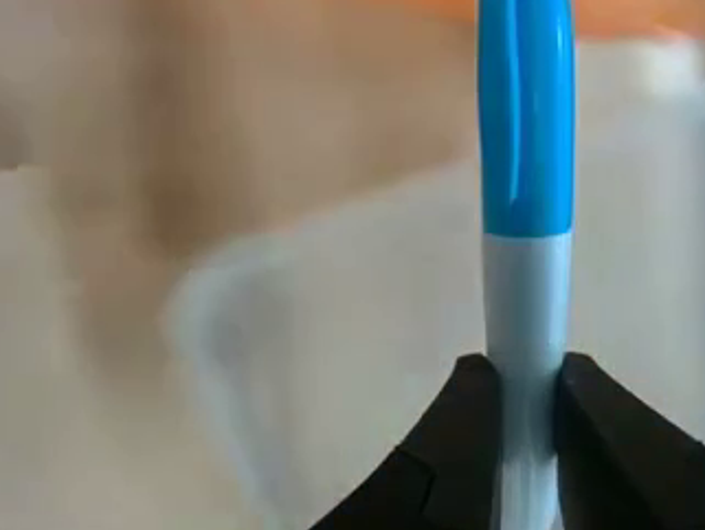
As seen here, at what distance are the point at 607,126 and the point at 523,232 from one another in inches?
7.94

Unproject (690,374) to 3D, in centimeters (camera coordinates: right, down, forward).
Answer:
(15.4, 5.0, 30.5)

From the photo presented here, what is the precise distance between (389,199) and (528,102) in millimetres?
155

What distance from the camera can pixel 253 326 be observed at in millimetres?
231

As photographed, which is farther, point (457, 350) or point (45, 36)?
point (457, 350)

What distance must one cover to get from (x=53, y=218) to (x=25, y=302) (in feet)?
0.077

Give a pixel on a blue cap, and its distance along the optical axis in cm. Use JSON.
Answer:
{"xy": [521, 80], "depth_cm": 8.6}

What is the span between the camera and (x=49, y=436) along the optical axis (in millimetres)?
214

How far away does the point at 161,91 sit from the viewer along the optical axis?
0.212m

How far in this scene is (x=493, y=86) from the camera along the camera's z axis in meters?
0.088

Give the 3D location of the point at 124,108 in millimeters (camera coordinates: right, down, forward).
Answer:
(-61, -43, 210)

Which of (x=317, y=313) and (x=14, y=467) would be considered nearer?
(x=14, y=467)

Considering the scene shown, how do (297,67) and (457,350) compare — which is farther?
(457,350)

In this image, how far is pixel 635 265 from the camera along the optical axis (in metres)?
0.285

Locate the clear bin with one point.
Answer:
[695,212]

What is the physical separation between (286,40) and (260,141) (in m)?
0.031

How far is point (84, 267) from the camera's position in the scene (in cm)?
21.1

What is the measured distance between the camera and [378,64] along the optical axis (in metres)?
0.234

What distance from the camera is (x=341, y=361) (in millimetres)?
243
